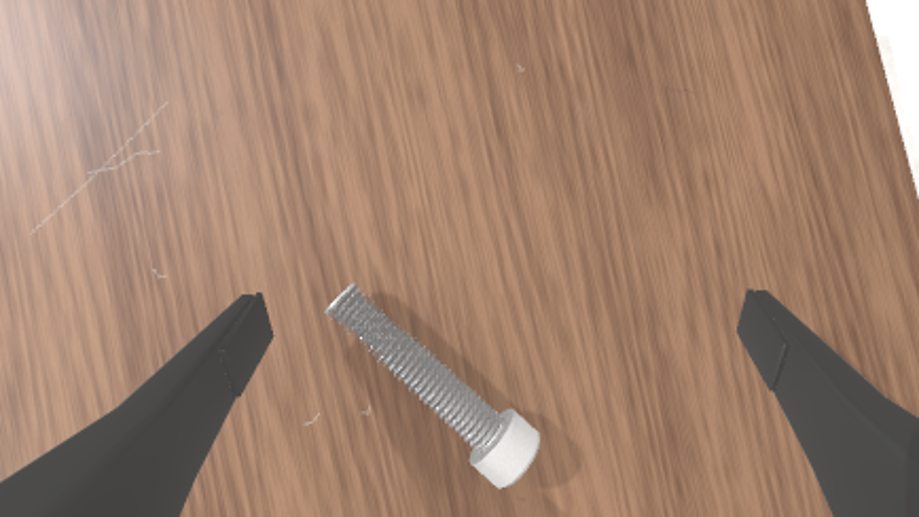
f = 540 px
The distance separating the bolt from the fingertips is 26 millimeters.
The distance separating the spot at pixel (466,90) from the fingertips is 61 millimeters.
